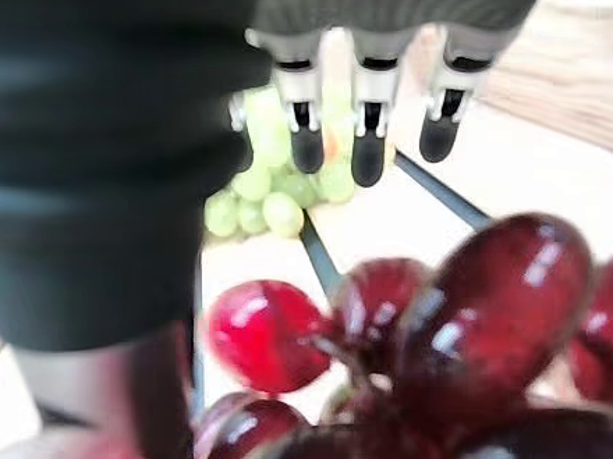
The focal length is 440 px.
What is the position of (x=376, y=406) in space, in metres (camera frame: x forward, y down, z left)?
(0.082, 0.034, -0.014)

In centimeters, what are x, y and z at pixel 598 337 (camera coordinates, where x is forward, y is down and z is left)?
(8.4, 2.1, -5.7)

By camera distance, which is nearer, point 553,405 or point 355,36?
point 553,405

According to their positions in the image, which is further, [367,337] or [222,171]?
[367,337]

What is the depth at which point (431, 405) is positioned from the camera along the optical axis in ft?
0.234

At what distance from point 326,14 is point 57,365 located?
0.067 meters

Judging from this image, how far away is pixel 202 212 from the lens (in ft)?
0.200

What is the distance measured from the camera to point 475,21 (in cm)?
8.1

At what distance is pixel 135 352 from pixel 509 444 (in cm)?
5.5

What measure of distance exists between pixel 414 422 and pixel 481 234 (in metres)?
0.035

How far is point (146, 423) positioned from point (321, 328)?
45mm

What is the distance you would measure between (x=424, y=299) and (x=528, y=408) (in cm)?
2.3

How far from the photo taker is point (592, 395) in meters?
0.087

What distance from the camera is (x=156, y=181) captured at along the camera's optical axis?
0.173 ft

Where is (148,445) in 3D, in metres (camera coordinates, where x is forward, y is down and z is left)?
(0.068, 0.035, 0.026)

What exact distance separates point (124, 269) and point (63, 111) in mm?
20

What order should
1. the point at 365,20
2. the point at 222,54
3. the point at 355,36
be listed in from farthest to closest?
the point at 355,36
the point at 365,20
the point at 222,54

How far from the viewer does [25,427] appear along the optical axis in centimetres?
25.0

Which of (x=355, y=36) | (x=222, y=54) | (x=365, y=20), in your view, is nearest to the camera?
(x=222, y=54)

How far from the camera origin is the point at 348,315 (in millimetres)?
101

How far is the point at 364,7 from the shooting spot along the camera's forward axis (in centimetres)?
7.3

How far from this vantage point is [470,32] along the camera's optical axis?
0.292 feet
